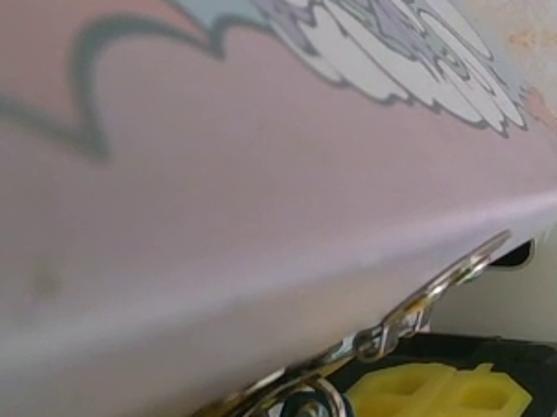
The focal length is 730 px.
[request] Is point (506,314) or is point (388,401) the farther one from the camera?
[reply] point (506,314)
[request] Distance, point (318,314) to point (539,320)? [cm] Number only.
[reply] 12.3
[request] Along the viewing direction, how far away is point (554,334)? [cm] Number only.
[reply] 17.7
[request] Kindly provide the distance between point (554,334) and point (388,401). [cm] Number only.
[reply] 5.3
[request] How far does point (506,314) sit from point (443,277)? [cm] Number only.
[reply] 9.1
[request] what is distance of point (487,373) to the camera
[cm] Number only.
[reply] 15.5
